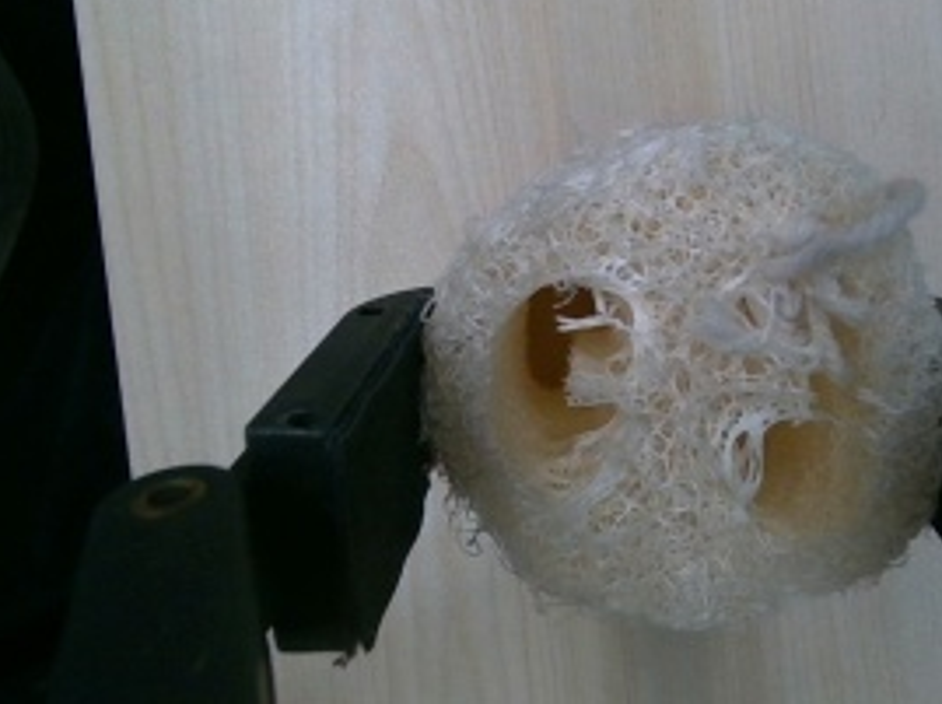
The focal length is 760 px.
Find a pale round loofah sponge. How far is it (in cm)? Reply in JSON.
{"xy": [691, 344], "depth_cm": 7.0}
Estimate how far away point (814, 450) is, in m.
0.07
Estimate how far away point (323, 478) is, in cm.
6.6
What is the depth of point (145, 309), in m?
0.17
